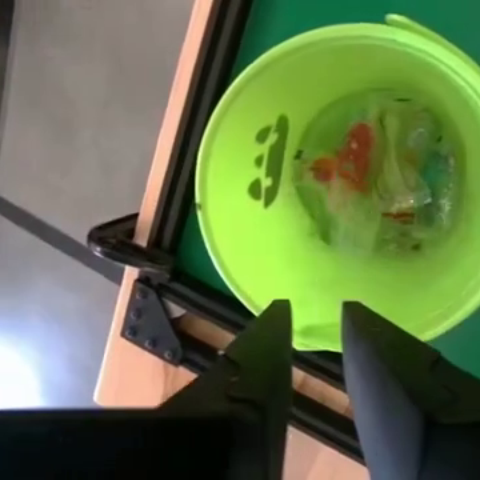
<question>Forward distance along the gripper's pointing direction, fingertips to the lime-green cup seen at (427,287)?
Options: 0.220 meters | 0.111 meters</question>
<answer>0.111 meters</answer>
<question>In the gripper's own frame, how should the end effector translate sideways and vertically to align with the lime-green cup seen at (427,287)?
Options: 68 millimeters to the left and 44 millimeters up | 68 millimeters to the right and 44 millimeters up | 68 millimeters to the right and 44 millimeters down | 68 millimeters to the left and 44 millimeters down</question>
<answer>68 millimeters to the right and 44 millimeters down</answer>
